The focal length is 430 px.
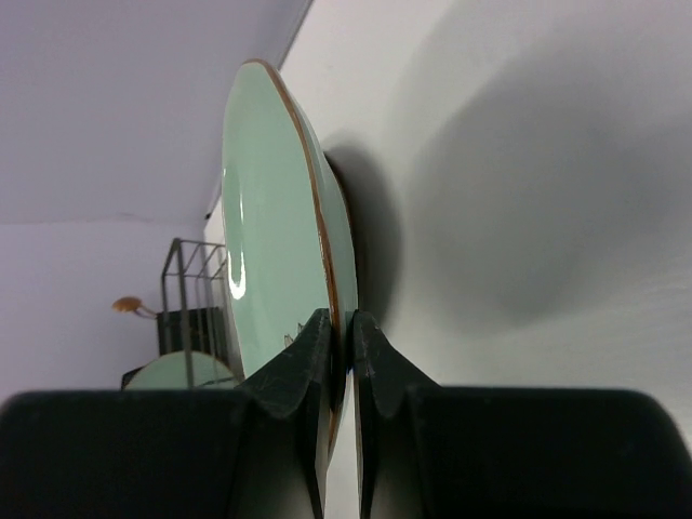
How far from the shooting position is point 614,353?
197 millimetres

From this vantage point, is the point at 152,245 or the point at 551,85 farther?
the point at 152,245

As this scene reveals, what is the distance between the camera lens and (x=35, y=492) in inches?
1.16

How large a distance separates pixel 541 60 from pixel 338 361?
0.655 feet

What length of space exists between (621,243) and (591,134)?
5.4 cm

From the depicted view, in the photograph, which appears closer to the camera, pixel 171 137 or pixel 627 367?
pixel 627 367

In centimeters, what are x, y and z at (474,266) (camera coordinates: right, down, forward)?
(8.4, 0.5, 27.2)

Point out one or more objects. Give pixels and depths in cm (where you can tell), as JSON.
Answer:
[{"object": "flower", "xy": [128, 305], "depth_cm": 80.3}, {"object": "rack", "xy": [189, 293]}]

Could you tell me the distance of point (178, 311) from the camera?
0.834m

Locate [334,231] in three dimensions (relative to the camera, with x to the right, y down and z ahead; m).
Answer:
(-0.002, -0.008, 0.133)

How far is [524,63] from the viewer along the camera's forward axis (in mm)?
233

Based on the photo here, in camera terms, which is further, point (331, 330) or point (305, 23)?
point (305, 23)

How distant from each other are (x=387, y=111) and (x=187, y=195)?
0.685 m

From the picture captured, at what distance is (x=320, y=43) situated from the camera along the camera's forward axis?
1.485 feet

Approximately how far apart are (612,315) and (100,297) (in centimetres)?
93.5

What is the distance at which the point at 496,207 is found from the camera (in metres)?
0.254

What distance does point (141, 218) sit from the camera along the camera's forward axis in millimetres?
958

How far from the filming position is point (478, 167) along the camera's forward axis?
0.265 metres
